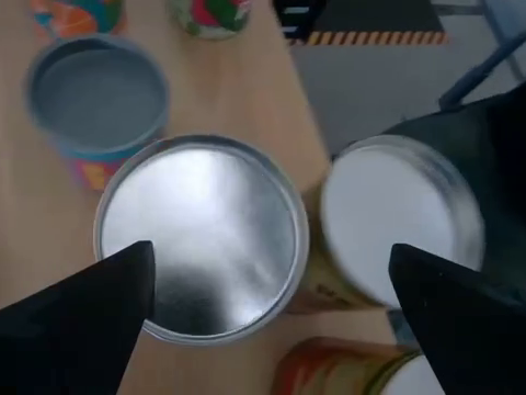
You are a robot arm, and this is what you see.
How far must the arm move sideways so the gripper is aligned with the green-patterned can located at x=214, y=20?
Left 3.2 cm.
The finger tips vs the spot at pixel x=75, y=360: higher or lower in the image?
Higher.
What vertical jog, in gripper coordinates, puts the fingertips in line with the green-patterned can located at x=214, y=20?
Up 8.8 cm.
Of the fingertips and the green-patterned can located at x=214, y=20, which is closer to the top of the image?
The green-patterned can located at x=214, y=20.
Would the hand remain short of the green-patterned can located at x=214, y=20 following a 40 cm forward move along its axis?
No.
